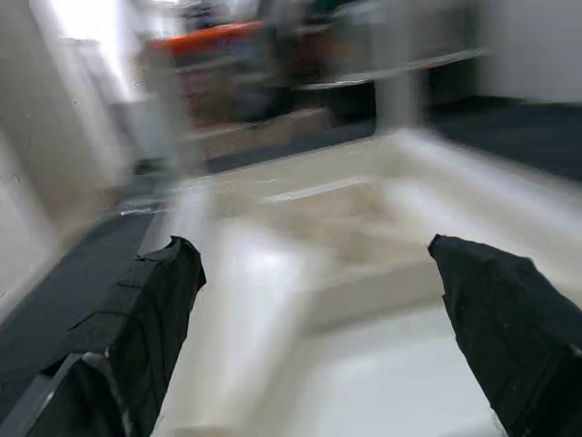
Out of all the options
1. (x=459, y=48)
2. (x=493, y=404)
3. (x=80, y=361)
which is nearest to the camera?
(x=80, y=361)

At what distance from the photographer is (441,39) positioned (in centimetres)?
83.1

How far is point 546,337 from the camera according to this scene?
6.2cm

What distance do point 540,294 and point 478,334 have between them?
0.72 inches

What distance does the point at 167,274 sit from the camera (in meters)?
0.081

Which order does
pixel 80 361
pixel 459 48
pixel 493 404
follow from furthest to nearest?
pixel 459 48, pixel 493 404, pixel 80 361

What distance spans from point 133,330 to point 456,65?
3.098 ft

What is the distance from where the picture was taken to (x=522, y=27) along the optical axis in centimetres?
82.8

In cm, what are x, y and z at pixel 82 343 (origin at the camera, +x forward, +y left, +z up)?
(5.9, 3.3, -1.9)

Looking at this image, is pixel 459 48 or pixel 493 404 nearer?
pixel 493 404

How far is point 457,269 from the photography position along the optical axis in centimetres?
9.1

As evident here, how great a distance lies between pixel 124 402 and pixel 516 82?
1015 millimetres

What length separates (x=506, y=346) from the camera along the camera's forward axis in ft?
0.236

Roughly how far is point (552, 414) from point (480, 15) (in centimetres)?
97.0

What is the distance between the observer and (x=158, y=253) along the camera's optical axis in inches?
3.46

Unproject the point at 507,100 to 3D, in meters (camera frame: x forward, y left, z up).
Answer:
(0.865, -0.489, 0.275)

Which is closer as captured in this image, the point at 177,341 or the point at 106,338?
the point at 106,338

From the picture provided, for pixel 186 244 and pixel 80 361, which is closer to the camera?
pixel 80 361

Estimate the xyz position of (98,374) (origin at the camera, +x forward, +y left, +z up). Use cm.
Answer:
(5.8, 3.0, -2.4)

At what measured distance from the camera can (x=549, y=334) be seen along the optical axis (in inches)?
2.41

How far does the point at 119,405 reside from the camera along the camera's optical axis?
6.2 cm
